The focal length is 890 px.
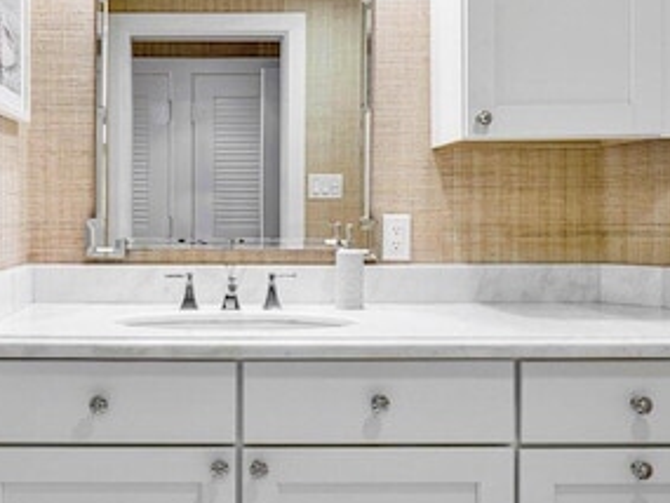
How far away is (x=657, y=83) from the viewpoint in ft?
6.81

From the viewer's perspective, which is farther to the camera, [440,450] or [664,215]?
[664,215]

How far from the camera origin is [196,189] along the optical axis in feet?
7.34

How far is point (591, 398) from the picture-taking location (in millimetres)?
1733

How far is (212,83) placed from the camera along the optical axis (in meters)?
2.20

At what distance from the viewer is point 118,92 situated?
2213 mm

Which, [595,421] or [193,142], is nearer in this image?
[595,421]

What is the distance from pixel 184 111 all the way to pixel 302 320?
2.00ft

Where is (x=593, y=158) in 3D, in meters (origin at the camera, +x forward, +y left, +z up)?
(2.39, -0.67, 0.24)

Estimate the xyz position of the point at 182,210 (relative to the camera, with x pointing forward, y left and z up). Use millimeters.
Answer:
(2244, 392, 105)

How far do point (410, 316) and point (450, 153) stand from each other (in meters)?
0.48

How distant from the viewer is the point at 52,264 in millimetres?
2214

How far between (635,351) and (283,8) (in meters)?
1.17

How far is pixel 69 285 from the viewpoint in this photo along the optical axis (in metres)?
2.20

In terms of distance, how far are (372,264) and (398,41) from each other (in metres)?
0.58

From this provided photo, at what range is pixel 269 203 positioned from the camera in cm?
226

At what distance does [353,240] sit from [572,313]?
1.83ft

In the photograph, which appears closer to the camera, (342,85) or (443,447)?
(443,447)

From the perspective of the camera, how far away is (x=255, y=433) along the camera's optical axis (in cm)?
166

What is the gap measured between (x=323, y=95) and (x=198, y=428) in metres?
0.98

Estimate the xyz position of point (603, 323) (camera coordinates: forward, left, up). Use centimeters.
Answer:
(198, -57, -15)
